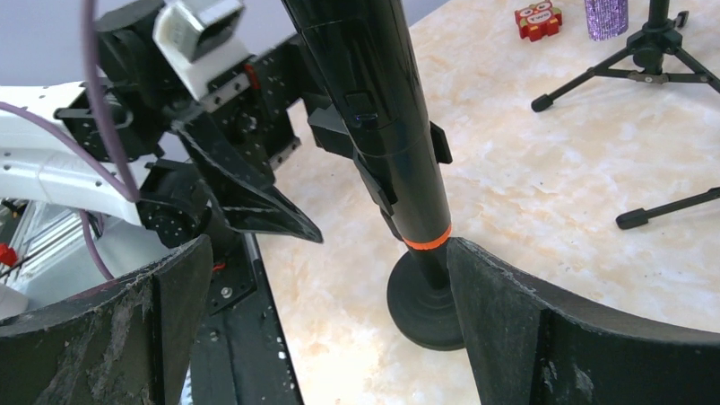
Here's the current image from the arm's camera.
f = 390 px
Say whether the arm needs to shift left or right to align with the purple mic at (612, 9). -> Right
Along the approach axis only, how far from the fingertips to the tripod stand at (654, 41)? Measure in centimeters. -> 26.3 centimeters
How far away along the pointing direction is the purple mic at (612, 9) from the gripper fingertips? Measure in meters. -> 0.320 meters
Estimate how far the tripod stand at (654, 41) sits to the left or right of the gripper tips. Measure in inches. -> Right: 12.0 inches
